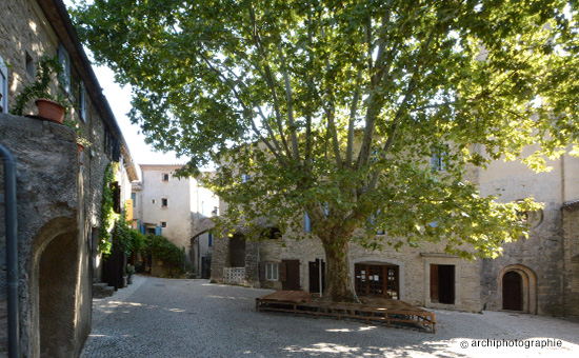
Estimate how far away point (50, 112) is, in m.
4.184
